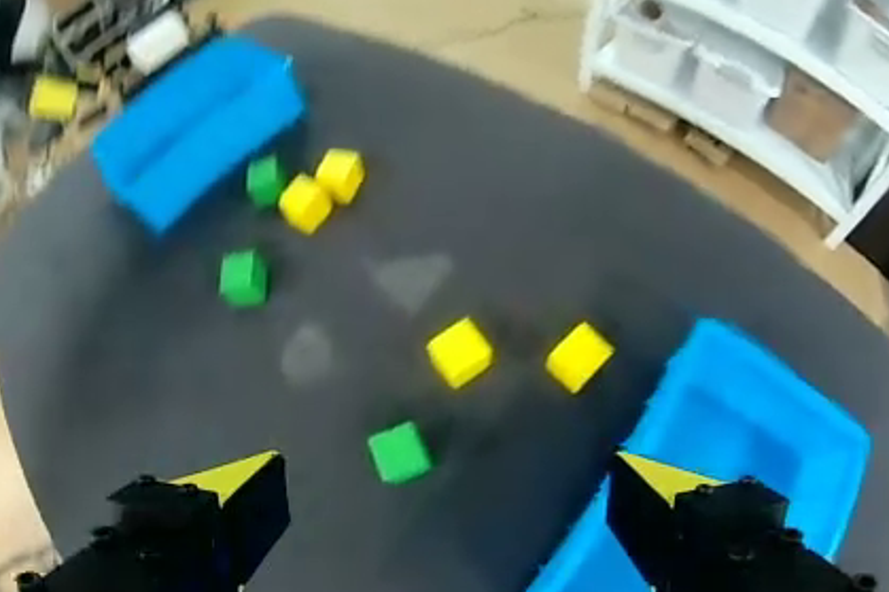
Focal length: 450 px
The yellow cube at column 461, row 355 is approximately 3.6 cm in width.
The estimated depth of the yellow cube at column 461, row 355 from the camera is 28.9 cm.
distance from the green cube at column 399, row 455 to the yellow cube at column 461, row 355 is roughly 7.5 cm
